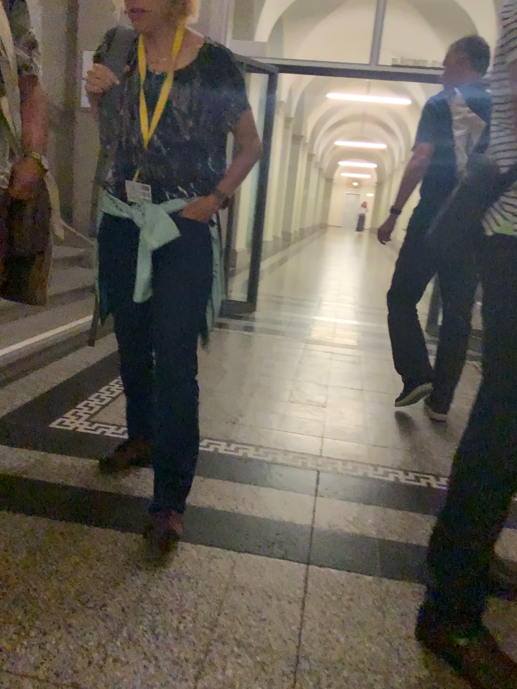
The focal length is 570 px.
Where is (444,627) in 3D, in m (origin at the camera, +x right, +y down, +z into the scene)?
(0.43, 0.67, 1.31)

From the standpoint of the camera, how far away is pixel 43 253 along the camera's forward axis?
67.4 inches

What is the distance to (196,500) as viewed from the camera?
74.1 inches

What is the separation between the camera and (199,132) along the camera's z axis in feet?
5.44

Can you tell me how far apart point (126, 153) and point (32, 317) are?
2035 millimetres

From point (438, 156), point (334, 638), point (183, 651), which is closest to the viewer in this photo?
point (183, 651)

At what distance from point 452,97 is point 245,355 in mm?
1962

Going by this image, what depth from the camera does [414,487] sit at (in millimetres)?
2129

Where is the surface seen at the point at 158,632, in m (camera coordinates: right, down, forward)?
(-0.22, 0.67, 1.30)

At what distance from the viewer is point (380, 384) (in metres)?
3.37

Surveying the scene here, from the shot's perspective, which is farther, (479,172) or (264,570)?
(264,570)

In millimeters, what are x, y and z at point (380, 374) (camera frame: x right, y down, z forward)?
(769, 234, 3596)

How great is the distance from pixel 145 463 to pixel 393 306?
4.92 feet

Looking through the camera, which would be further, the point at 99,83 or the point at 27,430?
the point at 27,430

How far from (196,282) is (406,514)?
41.3 inches

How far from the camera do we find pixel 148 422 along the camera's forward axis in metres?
2.07

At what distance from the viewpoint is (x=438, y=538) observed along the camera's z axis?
4.30ft

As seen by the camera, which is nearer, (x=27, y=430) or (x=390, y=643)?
(x=390, y=643)

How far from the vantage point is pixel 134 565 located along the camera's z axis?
1519mm

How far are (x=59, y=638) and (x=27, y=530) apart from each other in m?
0.45

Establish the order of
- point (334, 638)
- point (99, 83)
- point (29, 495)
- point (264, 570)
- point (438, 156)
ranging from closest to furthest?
point (334, 638) < point (264, 570) < point (99, 83) < point (29, 495) < point (438, 156)

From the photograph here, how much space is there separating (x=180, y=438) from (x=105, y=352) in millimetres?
1769

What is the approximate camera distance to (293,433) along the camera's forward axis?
2.54 meters
